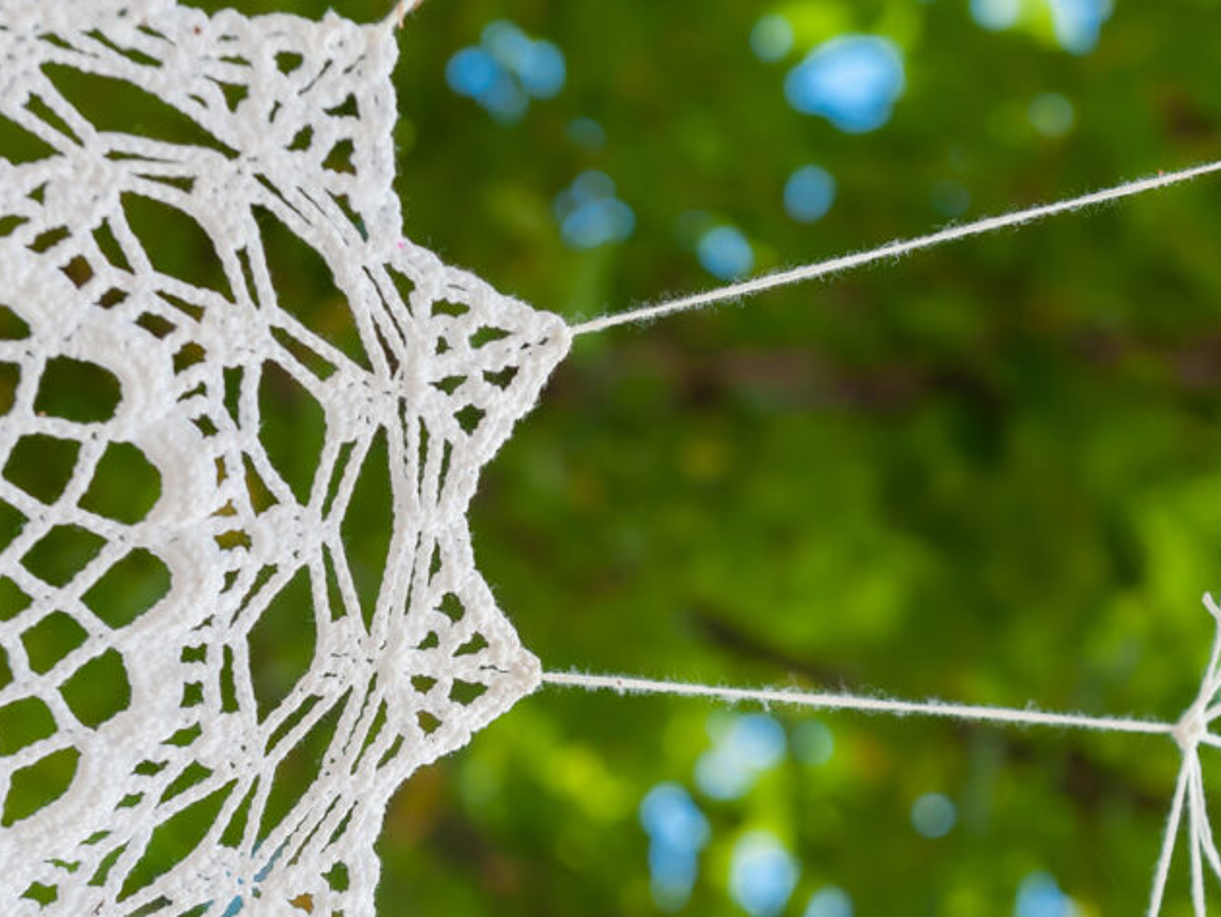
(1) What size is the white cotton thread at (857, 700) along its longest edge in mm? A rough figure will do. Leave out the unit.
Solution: 80
